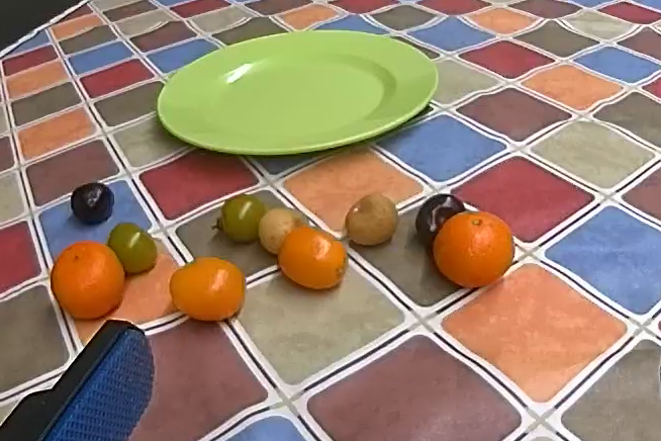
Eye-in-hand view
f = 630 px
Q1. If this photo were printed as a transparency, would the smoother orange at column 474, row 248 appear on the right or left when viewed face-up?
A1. right

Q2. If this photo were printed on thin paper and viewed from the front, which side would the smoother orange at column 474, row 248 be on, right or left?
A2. right

